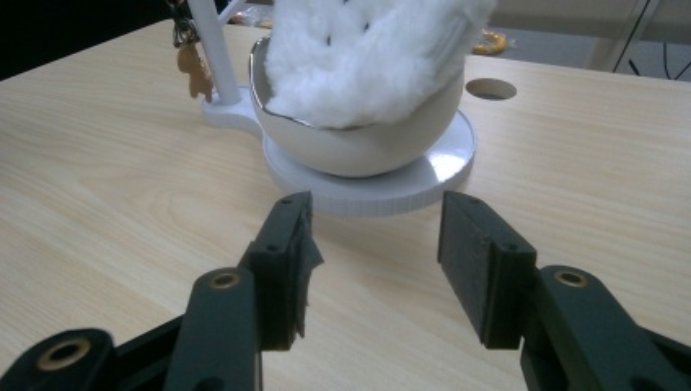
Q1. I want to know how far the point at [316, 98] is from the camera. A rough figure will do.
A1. 18 centimeters

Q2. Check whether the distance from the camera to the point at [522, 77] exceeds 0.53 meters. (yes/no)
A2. No

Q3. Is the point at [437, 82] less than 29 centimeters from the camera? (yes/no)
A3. Yes

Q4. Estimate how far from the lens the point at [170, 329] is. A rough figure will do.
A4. 6 centimeters

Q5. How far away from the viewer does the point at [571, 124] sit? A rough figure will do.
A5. 30 centimeters

